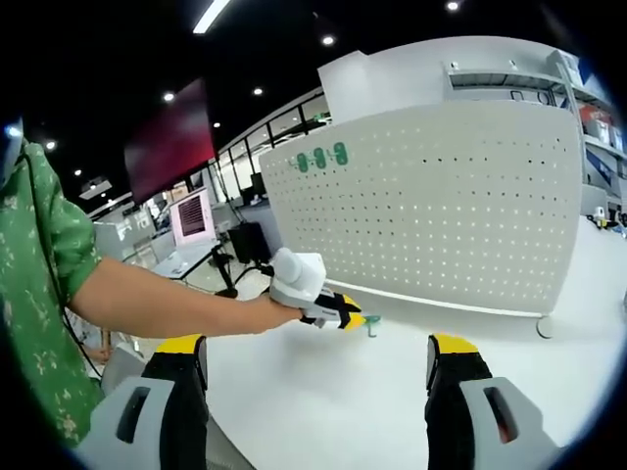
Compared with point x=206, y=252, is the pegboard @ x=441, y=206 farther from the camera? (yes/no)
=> No
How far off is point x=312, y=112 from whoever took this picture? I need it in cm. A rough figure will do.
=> Approx. 344 cm
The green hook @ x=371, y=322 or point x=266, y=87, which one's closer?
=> The green hook @ x=371, y=322
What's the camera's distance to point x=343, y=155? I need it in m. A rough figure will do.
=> Approx. 0.36 m
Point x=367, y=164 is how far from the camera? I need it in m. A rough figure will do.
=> Approx. 0.34 m
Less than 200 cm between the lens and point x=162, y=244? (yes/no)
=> No
